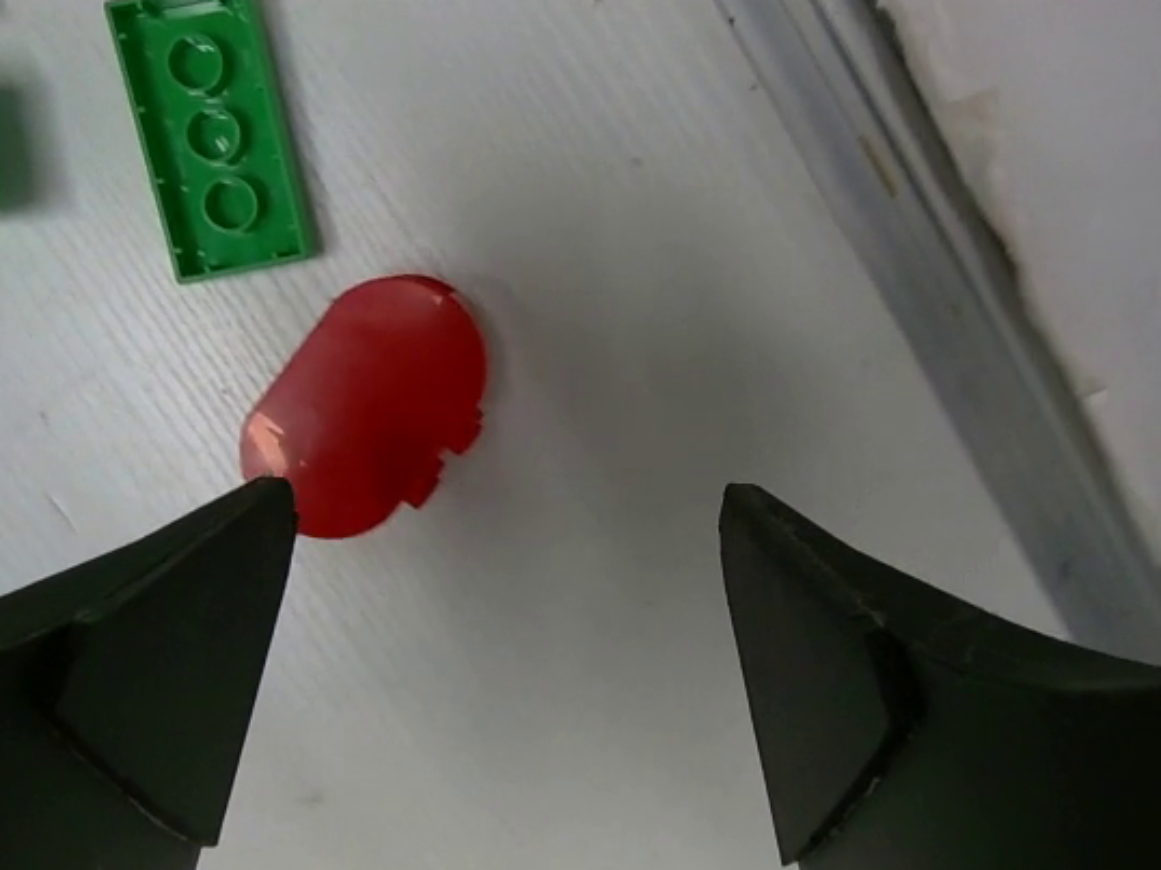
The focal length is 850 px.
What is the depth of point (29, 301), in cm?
20.8
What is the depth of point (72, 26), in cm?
19.8
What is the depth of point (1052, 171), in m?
0.208
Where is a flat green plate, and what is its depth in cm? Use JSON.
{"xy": [208, 126], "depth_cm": 19.8}
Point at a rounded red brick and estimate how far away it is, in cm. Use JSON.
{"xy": [367, 406], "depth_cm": 18.4}
